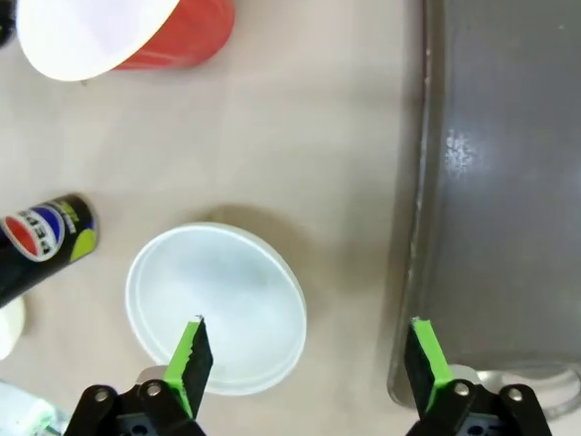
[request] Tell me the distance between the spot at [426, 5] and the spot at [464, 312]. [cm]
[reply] 20 cm
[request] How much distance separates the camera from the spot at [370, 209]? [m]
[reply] Somewhere near 0.22 m.
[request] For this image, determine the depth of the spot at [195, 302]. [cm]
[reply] That's 26 cm.
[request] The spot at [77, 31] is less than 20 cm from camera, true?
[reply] yes
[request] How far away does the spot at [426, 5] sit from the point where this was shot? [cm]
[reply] Maybe 18 cm.
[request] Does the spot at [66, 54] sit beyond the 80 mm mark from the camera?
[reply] yes
